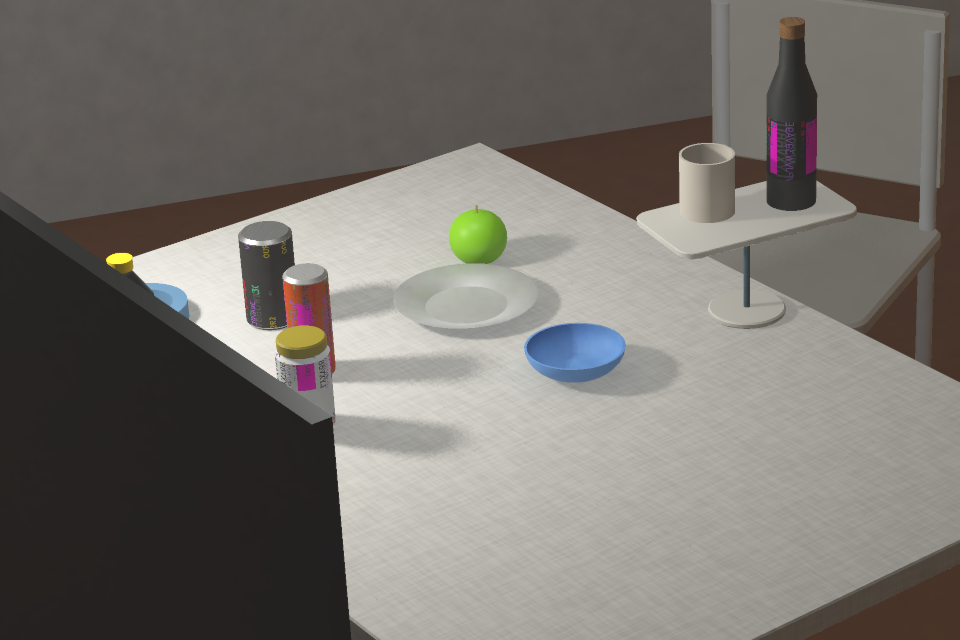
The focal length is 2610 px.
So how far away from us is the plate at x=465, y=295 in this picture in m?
3.28 m

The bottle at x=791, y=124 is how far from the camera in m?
3.09 m

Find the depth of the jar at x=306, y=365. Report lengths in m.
2.94 m

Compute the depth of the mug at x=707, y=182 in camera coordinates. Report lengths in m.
3.10 m

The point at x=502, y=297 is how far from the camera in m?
3.27 m

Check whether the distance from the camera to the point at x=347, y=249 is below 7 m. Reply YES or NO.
YES

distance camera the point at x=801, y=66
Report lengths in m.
3.08 m

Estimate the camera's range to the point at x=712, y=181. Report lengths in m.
3.10 m

